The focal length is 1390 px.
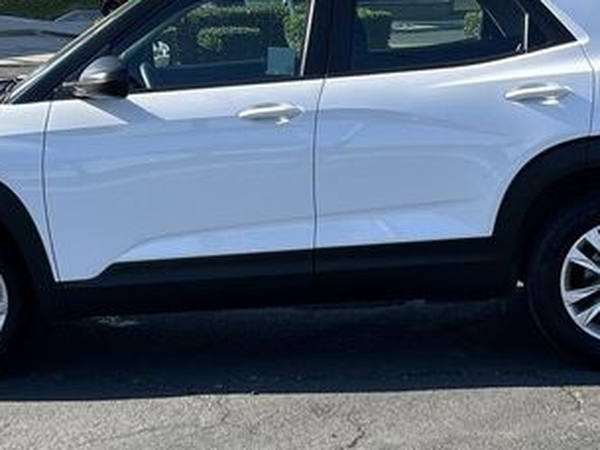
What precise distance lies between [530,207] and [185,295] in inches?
59.6

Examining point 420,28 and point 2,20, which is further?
point 2,20

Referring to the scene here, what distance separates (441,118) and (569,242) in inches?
30.2

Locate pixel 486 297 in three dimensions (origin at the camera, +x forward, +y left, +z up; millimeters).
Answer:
(6094, -811, -315)

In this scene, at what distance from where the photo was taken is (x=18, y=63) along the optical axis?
24.9 m

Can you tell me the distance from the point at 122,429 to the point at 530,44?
2369 millimetres

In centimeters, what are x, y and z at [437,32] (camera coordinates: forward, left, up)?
(606, -60, 84)

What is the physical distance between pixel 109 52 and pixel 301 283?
1.29m

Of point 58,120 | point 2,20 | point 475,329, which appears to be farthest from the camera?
point 2,20

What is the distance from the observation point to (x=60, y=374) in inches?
248

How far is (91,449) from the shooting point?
529 centimetres

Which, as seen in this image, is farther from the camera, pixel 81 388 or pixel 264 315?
pixel 264 315

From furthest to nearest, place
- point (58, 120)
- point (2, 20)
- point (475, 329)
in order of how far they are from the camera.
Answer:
point (2, 20) → point (475, 329) → point (58, 120)

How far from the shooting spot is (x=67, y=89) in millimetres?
5833

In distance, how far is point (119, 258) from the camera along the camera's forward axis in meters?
5.84

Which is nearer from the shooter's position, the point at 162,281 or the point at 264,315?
the point at 162,281

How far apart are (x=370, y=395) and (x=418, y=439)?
1.89ft

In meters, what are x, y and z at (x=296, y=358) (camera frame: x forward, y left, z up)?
(6.47, 0.02, -0.62)

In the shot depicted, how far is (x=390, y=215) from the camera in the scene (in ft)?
19.3

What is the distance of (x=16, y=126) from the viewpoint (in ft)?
19.0

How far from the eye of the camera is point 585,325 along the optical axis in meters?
6.02

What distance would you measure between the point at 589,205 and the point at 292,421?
158 centimetres

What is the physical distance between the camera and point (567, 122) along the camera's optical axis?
19.3ft
